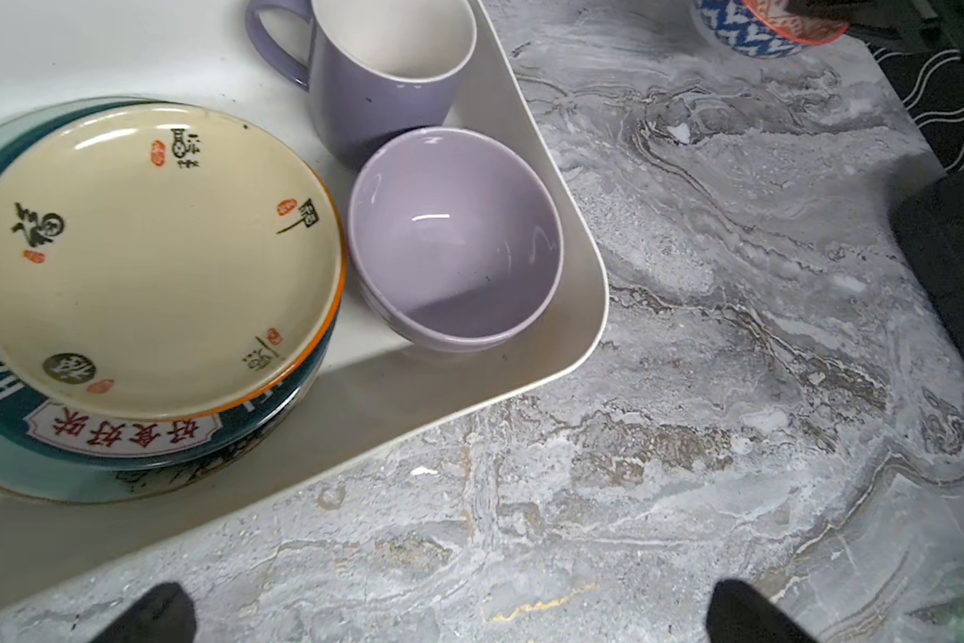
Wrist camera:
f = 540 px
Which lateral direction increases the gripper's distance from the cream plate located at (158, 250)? Right.
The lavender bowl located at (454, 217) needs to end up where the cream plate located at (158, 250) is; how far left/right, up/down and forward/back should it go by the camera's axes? Left by 0.146 metres, down by 0.023 metres, back by 0.050 metres.
